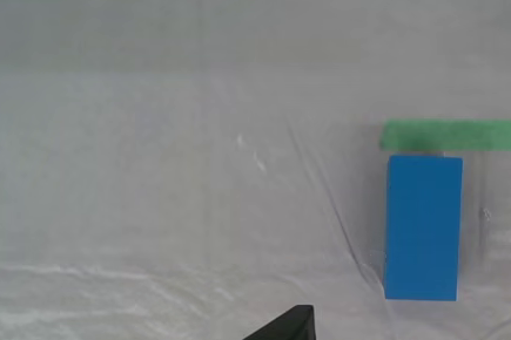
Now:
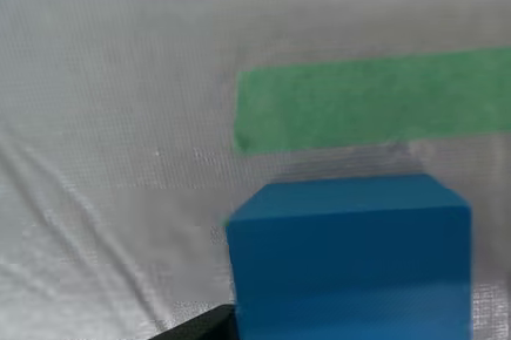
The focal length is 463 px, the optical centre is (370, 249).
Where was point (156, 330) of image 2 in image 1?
[335, 214]
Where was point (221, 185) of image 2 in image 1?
[371, 160]
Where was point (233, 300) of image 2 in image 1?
[367, 207]
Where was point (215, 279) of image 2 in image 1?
[362, 197]
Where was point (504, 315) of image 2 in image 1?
[478, 225]
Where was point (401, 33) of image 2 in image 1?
[443, 112]
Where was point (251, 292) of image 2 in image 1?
[394, 179]
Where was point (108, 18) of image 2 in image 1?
[344, 98]
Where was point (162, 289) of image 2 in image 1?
[341, 199]
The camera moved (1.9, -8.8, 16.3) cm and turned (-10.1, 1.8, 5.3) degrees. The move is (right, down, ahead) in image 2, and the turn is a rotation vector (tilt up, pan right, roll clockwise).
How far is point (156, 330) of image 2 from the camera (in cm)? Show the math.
Match in image 1: (335, 214)
Lens distortion: small
Without the rotation = (335, 214) rotated by (10.1, -1.8, -5.3) degrees = (312, 134)
Disparity in y = 134 - 330 = -196 px
Pixels from centre = 134 - 249 = -115 px
Depth = (focal length * move down - pixels from centre * move ahead) / disparity = (463 * (-8.8) - (-115) * 16.3) / (-196) = (-4074.4 - (-1874.5)) / (-196) = -2199.9 / (-196) = 11.2 cm
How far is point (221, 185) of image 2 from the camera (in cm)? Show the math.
Match in image 1: (371, 160)
Lens distortion: small
Without the rotation = (371, 160) rotated by (10.1, -1.8, -5.3) degrees = (344, 72)
Disparity in x = 344 - 221 = 123 px
Pixels from centre = 344 - 370 = -26 px
Depth = (focal length * move right - pixels from centre * move ahead) / disparity = (463 * 1.9 - (-26) * 16.3) / 123 = (879.7 - (-423.8)) / 123 = 1303.5 / 123 = 10.6 cm
